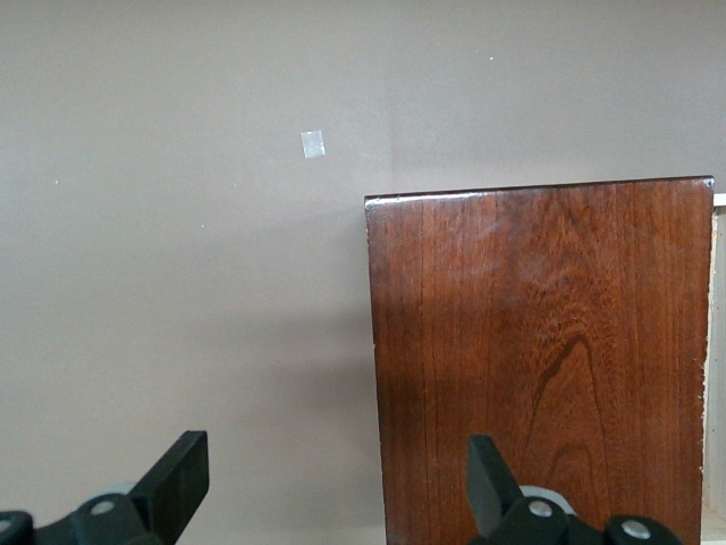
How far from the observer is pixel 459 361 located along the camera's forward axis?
33.6cm

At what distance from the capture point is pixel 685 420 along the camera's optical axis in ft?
1.122

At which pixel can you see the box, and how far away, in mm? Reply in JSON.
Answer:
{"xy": [545, 352], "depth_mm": 335}

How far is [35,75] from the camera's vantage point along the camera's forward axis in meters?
0.510

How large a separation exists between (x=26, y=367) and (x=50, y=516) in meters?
0.206

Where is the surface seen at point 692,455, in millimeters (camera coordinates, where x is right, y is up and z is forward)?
(259, -141, 346)

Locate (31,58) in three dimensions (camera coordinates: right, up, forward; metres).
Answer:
(-0.390, 0.254, 0.508)

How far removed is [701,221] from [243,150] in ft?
1.487

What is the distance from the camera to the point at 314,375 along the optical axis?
55.5cm

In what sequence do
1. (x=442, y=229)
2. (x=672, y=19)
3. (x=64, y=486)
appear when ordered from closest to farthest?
(x=442, y=229) < (x=672, y=19) < (x=64, y=486)

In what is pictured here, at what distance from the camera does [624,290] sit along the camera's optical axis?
0.328 metres

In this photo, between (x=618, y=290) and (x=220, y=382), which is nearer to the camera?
(x=618, y=290)

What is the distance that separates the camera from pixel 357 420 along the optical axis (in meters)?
0.562

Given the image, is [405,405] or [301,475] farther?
[301,475]

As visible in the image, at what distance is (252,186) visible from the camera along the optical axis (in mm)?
525

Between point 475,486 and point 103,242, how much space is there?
1.790 feet

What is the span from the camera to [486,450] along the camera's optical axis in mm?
134

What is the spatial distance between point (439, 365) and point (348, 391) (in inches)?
9.70
